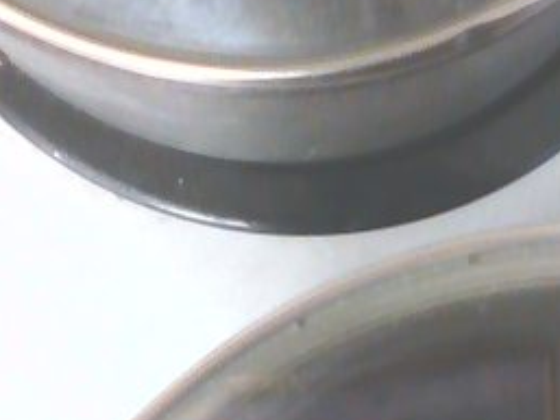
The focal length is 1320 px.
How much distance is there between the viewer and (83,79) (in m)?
0.22

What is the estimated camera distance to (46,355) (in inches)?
11.22

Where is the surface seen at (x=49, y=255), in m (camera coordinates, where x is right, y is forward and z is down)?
(-0.049, 0.287, 0.010)

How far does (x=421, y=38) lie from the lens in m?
0.20

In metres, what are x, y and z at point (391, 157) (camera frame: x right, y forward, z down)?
(0.024, 0.282, -0.011)

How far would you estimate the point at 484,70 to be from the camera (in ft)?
0.75

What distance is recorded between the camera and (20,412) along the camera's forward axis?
0.28 metres

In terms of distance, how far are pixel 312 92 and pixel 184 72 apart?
2.0 centimetres

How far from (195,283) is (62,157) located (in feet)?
0.13

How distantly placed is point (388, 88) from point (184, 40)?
34 mm

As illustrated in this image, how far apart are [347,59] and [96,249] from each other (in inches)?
4.13

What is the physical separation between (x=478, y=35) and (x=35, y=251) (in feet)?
0.41

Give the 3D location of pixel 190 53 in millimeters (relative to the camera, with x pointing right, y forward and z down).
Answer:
(-13, 201, -23)

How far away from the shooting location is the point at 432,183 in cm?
28.4

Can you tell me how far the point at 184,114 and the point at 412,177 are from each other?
0.230 ft

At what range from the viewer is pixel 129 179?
0.934 ft

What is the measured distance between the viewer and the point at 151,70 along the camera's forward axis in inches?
7.89

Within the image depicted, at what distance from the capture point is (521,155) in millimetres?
285
